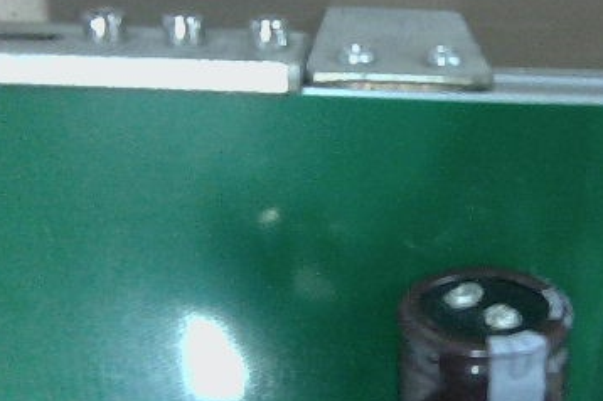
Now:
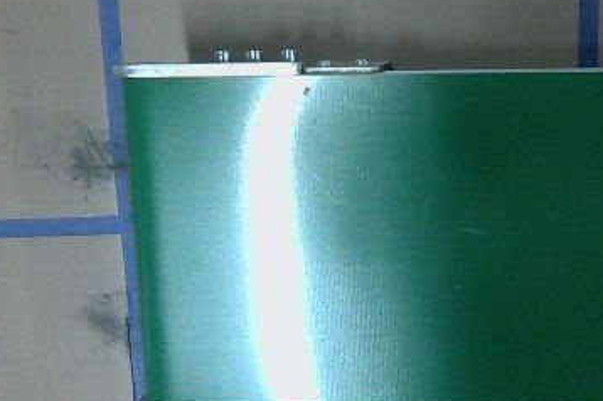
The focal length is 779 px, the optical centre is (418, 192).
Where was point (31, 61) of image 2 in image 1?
out of view
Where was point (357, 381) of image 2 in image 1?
out of view
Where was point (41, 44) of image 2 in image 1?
out of view
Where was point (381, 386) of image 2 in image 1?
out of view
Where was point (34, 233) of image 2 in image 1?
out of view
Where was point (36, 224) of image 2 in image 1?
out of view
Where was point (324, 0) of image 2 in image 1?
out of view
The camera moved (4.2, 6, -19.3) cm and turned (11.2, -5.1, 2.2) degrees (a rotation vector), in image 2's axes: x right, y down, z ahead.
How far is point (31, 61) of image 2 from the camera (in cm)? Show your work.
Match in image 1: out of view, so can't triangulate
Depth by eye ≈ 40.6 cm
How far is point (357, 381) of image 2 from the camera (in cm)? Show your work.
Match in image 1: out of view, so can't triangulate
Depth by eye ≈ 35.3 cm
